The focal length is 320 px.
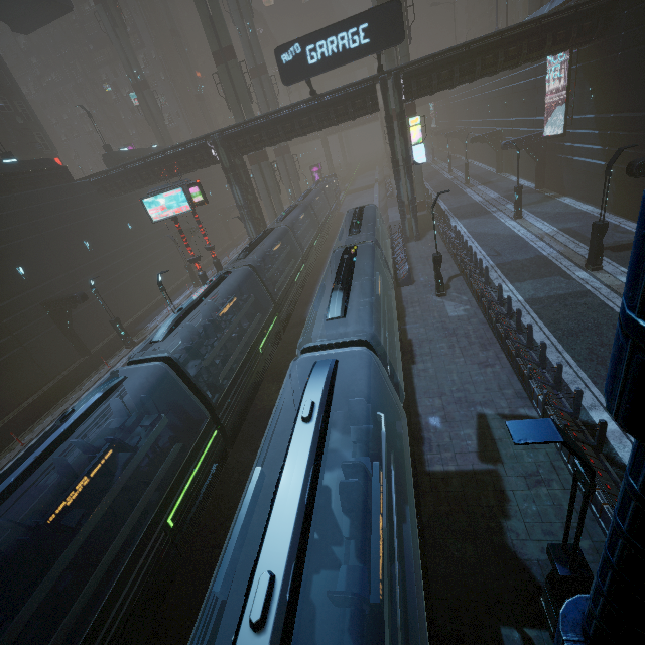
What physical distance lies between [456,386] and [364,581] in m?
9.01

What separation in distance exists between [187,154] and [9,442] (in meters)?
22.9

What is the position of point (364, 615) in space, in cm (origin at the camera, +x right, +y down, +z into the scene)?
(61, 429, 473)

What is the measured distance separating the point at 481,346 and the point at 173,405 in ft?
41.3

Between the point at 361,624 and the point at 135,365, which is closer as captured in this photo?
the point at 361,624

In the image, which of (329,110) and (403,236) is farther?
(403,236)

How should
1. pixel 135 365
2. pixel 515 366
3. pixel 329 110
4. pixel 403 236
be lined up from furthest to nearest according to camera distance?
pixel 403 236, pixel 329 110, pixel 515 366, pixel 135 365

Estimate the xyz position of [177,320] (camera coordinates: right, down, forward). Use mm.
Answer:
(-5525, -58, 12320)

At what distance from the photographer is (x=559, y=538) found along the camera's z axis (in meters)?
7.59

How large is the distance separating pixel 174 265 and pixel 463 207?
32344 mm

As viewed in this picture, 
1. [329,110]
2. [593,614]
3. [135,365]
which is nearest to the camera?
[593,614]

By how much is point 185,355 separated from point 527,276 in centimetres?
1814

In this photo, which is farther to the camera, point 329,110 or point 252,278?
point 329,110

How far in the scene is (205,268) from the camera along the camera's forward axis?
130 ft

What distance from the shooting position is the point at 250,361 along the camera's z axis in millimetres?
14977

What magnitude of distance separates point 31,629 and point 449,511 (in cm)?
1068

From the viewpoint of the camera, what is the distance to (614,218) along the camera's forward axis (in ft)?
69.7

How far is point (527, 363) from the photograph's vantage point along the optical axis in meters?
11.7

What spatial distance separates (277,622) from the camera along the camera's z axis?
338cm

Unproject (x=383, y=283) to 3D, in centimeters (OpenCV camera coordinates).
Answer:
(299, -190, 1582)

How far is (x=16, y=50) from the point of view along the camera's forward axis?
5941 centimetres

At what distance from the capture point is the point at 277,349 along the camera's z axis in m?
20.6

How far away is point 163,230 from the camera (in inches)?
1443
